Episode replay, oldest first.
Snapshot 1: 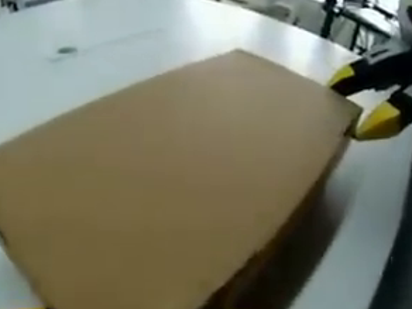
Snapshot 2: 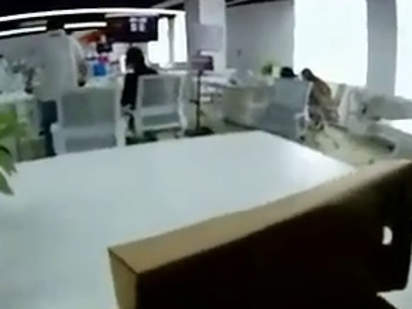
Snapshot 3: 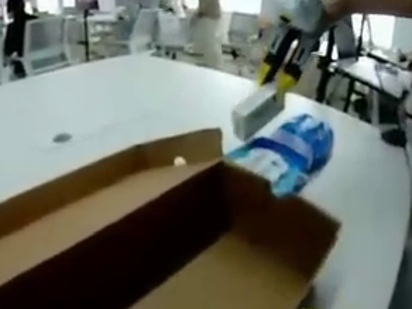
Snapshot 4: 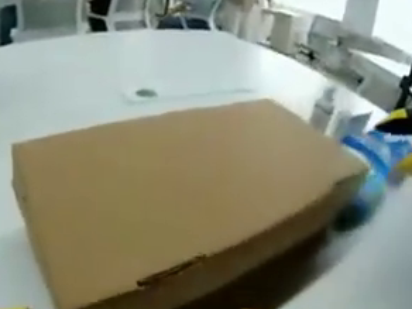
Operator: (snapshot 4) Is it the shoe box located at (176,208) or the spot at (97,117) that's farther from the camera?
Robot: The spot at (97,117)
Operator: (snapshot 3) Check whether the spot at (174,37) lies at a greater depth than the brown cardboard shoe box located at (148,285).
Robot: Yes
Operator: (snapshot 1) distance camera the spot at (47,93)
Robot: Approx. 383 mm
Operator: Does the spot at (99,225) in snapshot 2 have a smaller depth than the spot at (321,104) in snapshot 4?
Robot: No
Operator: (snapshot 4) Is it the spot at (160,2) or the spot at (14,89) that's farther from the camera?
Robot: The spot at (160,2)
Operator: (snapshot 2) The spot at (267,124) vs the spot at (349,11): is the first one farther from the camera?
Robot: No
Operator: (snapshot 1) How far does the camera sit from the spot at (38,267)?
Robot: Approx. 99 mm
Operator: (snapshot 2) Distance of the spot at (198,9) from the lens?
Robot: Approx. 5248 mm
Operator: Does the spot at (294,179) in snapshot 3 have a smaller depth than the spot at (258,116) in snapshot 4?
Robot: No
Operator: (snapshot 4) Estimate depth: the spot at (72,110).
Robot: Approx. 451 mm
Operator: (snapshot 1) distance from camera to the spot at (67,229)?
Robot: Approx. 114 mm
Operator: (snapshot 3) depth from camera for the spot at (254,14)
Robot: Approx. 4438 mm
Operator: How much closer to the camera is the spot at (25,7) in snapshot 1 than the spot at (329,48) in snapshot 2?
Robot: 2764 mm
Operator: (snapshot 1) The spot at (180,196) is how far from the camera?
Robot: Approx. 140 mm
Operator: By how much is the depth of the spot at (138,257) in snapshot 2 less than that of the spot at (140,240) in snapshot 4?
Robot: 47 mm
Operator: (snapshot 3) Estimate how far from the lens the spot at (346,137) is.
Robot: Approx. 685 mm
